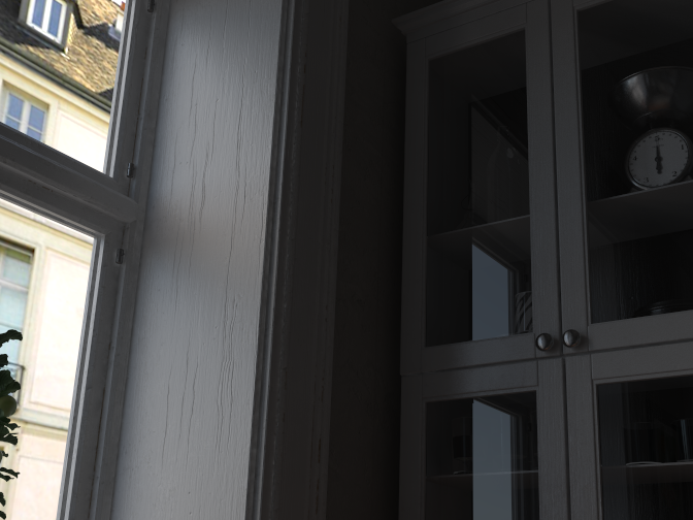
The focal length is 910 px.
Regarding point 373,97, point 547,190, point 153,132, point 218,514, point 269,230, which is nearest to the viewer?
point 218,514

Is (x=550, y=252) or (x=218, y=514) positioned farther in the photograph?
(x=550, y=252)

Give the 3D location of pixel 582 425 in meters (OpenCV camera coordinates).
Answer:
(0.48, 0.34, 1.83)

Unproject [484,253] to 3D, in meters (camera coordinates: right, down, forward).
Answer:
(0.32, -0.02, 2.11)

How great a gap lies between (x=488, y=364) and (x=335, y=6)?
932 mm

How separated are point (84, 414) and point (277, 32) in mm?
931

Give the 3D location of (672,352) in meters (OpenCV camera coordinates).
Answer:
(0.64, 0.18, 1.77)

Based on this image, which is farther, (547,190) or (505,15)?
(505,15)

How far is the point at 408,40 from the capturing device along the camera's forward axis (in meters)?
2.44

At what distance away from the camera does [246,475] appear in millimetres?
1714

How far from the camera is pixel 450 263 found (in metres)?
2.15

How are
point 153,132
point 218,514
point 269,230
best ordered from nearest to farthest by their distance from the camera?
point 218,514, point 269,230, point 153,132

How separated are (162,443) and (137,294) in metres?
0.36

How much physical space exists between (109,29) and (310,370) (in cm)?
596

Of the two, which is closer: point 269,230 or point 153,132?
point 269,230

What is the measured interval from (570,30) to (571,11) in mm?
50

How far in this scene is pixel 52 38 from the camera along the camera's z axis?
265 inches

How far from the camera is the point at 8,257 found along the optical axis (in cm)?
607

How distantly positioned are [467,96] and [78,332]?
4776 mm

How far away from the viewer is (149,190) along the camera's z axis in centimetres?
215

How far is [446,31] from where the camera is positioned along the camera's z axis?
7.78 ft

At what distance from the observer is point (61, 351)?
628 centimetres

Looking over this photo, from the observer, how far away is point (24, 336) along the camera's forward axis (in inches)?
238
